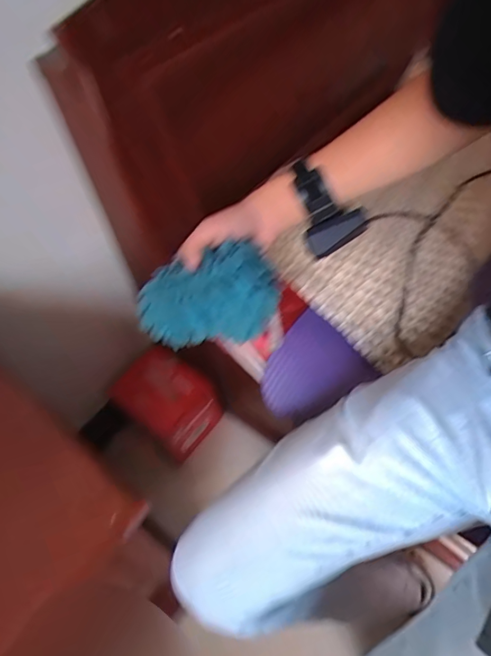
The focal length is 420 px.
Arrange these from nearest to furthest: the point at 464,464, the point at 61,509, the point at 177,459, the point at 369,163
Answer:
the point at 464,464 → the point at 369,163 → the point at 61,509 → the point at 177,459

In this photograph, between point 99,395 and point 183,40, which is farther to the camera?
point 99,395

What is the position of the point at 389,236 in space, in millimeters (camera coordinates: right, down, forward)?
(205, -131, 601)

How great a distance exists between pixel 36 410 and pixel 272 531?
11.35 inches

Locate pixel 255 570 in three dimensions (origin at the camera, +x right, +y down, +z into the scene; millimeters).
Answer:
(10, 242, 422)

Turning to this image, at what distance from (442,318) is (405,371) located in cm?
15.6

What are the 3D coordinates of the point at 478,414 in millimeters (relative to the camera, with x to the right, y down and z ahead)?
(221, 82, 401)

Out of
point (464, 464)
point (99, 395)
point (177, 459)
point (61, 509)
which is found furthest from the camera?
point (177, 459)

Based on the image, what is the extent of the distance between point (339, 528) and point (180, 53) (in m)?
0.606

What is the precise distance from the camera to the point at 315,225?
17.98 inches

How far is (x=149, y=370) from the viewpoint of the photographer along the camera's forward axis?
0.904 metres

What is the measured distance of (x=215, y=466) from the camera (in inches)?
43.83

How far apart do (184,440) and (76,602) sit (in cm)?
41.6

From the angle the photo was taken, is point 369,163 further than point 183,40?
No

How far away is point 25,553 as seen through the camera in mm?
510

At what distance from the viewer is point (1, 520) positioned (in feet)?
1.626

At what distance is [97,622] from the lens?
546 mm

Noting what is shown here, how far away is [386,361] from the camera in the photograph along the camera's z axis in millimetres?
588

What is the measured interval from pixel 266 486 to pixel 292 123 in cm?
100.8

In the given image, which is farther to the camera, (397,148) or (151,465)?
(151,465)

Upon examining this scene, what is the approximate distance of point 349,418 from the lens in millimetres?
451

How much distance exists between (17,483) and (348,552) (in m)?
0.379

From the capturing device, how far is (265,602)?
0.439 m
